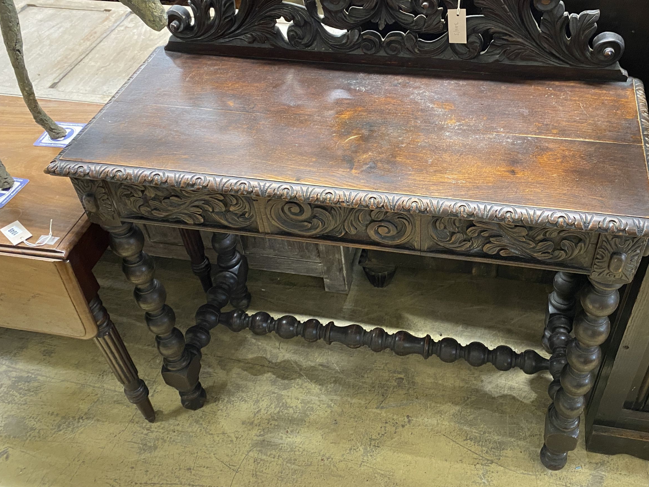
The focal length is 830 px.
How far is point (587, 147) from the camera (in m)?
1.494
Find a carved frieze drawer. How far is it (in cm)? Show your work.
Position in the image: (349, 224)
Opposite edges: (89, 195), (592, 253)
Span in the image = sqrt((592 - 89)^2 + (253 - 195)^2) = 506 px
Real span: about 92.4 cm
Distance = focal length * real span / span in the image = 830 * 92.4 / 506 = 151.6 cm
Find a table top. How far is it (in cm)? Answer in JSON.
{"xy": [384, 140], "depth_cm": 153.1}
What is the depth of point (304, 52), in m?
1.747
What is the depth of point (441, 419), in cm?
200.6
